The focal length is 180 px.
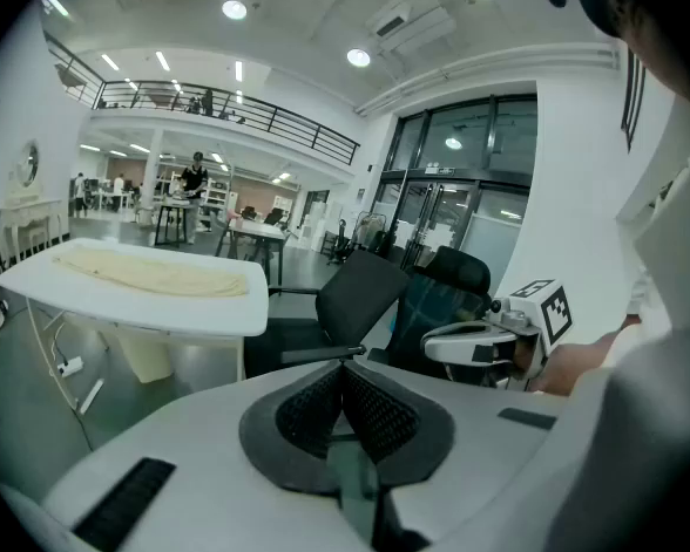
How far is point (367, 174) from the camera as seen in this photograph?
4.46 m

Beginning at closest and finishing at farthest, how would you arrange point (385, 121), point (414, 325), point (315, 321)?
point (414, 325) < point (315, 321) < point (385, 121)

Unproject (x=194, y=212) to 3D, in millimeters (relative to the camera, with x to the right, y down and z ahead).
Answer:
(-2970, -1249, 2742)

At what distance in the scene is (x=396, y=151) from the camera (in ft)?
13.83

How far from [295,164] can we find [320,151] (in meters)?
0.85

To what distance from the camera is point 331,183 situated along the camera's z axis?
5850 millimetres

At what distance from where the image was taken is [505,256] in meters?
2.14

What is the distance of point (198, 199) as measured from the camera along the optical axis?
2.77m

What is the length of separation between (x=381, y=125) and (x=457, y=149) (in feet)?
7.99

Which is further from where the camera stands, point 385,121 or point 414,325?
point 385,121

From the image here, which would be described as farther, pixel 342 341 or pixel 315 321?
pixel 315 321

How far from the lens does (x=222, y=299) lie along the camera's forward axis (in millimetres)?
531

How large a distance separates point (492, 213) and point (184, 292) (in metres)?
3.59

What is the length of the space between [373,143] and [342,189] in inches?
69.05

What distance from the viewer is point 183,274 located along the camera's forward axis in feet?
1.82

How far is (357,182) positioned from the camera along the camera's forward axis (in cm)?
482.1

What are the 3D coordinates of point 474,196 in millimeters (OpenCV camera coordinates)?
(2189, -1335, 2464)

